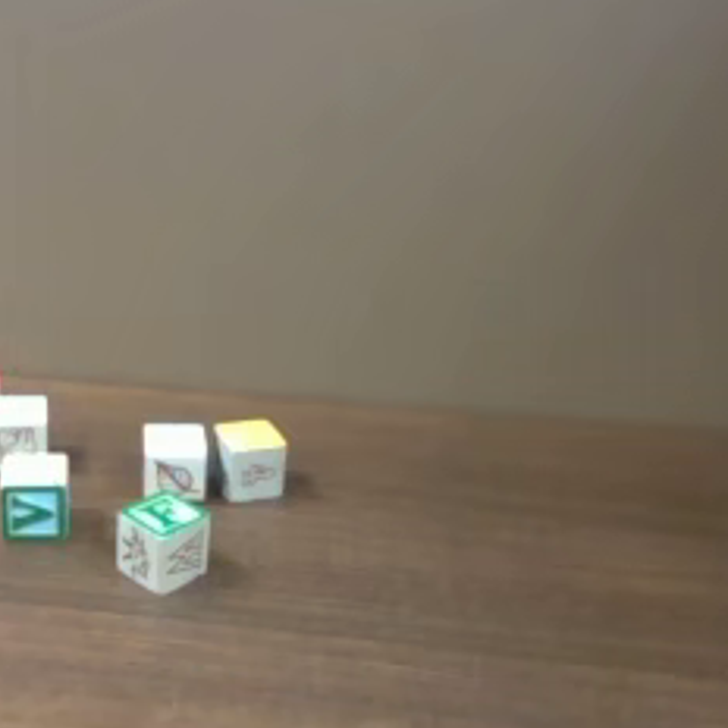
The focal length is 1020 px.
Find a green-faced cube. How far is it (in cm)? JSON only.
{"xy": [32, 472], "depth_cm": 47.1}
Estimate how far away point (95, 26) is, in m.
0.553
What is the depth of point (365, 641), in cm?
42.0
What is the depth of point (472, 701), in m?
0.392
